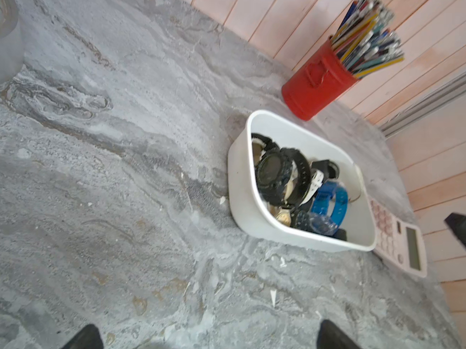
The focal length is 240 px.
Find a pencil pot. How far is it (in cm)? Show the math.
Position in the image: (318, 83)
Edge pixels: (303, 65), (332, 101)
Size in pixels = √((332 - 303)² + (101 - 65)²) = 46 px
Actual size ≈ 8.2 cm
Distance = focal length × actual size / size in pixels = 240 × 8.2 / 46 = 42.8 cm
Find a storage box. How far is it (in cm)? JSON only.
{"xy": [254, 219], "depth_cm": 27.1}
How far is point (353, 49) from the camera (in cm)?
37.6
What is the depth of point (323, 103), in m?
0.457
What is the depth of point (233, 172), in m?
0.310
